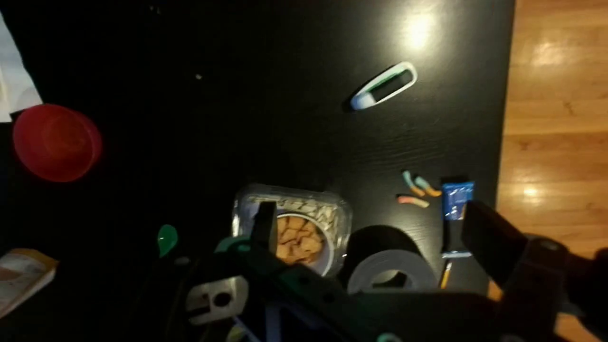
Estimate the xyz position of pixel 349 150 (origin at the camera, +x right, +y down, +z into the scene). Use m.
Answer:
(0.072, -0.036, 0.579)

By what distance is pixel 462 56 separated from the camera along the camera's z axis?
0.538 m

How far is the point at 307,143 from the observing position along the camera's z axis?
1.893ft

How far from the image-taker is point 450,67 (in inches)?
21.37

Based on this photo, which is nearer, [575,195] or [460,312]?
[460,312]

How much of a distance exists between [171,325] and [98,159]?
0.571 m

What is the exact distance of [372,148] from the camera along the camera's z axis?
57.8 centimetres

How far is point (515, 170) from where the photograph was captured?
1306 mm

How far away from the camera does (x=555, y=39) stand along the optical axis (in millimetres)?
1191

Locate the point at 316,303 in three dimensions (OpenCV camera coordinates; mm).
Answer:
(2, 31, 83)

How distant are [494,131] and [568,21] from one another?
3.127 feet

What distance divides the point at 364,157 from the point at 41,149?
52.4cm

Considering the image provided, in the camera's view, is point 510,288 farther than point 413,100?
No

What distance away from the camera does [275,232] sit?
0.143 metres

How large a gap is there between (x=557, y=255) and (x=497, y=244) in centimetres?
2.3

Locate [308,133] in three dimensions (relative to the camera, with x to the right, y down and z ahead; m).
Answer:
(0.004, -0.064, 0.573)

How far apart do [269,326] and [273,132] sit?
19.26 inches

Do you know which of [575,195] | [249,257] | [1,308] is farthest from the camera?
[575,195]

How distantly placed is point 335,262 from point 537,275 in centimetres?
48.6

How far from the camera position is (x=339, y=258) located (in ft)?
1.849

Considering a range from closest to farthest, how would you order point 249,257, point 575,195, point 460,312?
point 460,312
point 249,257
point 575,195

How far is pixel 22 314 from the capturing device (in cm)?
65.7

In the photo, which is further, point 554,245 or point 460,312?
point 554,245
